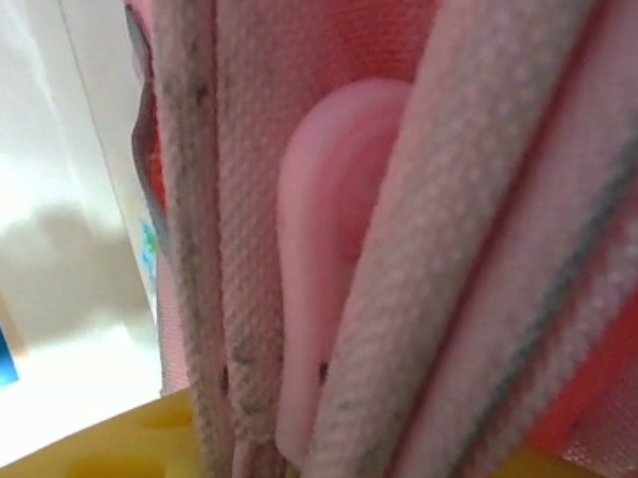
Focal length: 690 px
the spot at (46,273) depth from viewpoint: 648mm
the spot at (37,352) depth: 660mm
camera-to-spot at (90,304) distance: 679mm
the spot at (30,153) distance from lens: 617mm
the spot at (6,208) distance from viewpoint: 615mm
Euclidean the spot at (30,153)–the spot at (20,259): 99mm
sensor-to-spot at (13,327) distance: 642mm
